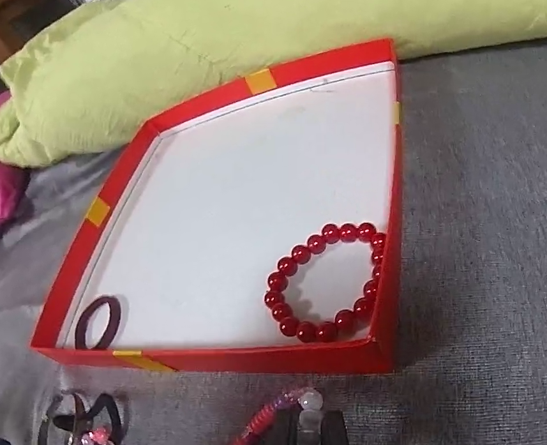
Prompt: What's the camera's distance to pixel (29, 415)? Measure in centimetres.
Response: Looks like 24.8 cm.

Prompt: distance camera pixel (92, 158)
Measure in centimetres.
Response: Its depth is about 53.1 cm.

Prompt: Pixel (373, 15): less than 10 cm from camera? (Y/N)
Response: N.

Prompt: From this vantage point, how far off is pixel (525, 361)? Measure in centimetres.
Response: Somewhere near 12.1 cm.

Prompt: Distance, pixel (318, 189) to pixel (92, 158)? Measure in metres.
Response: That's roughly 0.423 m.

